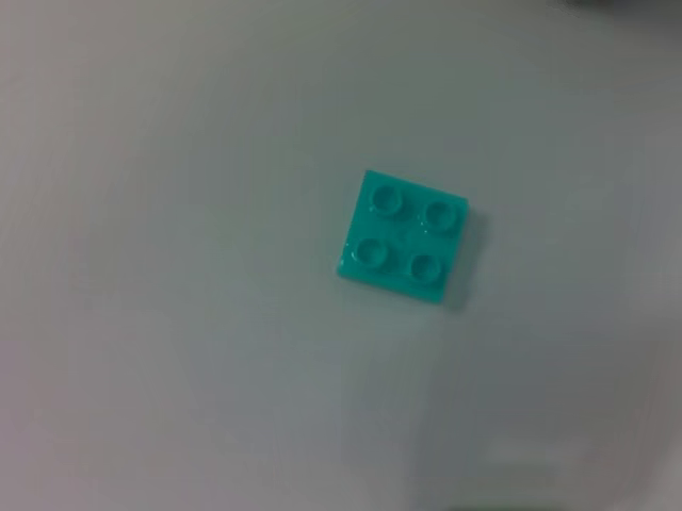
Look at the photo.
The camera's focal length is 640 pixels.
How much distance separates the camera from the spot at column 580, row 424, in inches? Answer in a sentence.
The estimated depth of the spot at column 580, row 424 from the camera is 7.7 in.

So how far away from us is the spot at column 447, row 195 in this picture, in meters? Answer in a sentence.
Along the camera's viewing axis, the spot at column 447, row 195 is 0.191 m out.

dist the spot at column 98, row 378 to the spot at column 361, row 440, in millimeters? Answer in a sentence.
The spot at column 361, row 440 lies at a distance from the spot at column 98, row 378 of about 78 mm.

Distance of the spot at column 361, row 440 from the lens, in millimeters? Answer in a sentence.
The depth of the spot at column 361, row 440 is 190 mm.

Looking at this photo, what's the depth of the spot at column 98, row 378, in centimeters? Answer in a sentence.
The spot at column 98, row 378 is at a depth of 18.8 cm.

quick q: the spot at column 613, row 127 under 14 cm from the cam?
Nope.

